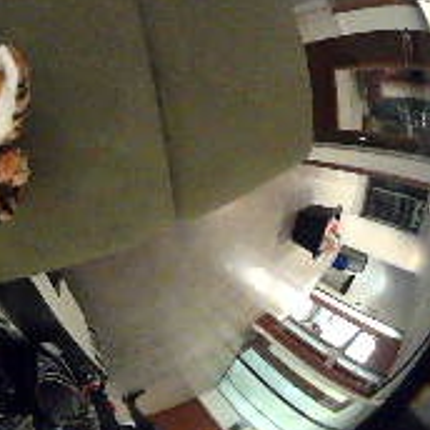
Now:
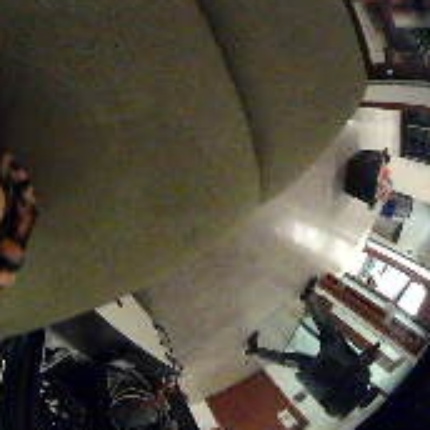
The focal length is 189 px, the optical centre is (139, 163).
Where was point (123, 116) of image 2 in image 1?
[88, 147]
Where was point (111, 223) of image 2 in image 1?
[66, 209]
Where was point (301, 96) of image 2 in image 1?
[222, 153]
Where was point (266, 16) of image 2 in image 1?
[208, 93]
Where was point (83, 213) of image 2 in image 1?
[51, 199]
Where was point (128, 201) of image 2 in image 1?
[80, 198]
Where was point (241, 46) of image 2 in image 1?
[177, 115]
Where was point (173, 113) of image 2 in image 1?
[118, 151]
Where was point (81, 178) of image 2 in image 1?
[54, 177]
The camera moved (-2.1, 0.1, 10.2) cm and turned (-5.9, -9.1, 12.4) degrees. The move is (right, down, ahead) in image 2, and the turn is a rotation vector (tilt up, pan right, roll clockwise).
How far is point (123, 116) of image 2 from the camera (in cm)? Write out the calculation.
Same point in image 1: (88, 147)
Lens distortion: small
Without the rotation = (88, 147) rotated by (5.9, 9.1, -12.4) degrees = (114, 136)
Parallax in y = 136 - 116 = 20 px
Pixels from centre = 136 - 163 = -27 px
Depth = (focal length * move down - pixels from centre * move ahead) / parallax = (189 * 0.1 - (-27) * 10.2) / 20 = (18.9 - (-275.4)) / 20 = 294.3 / 20 = 14.7 cm
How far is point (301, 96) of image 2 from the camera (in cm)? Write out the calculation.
Same point in image 1: (222, 153)
Lens distortion: too large to triangulate
Depth by eye ~ 18.5 cm
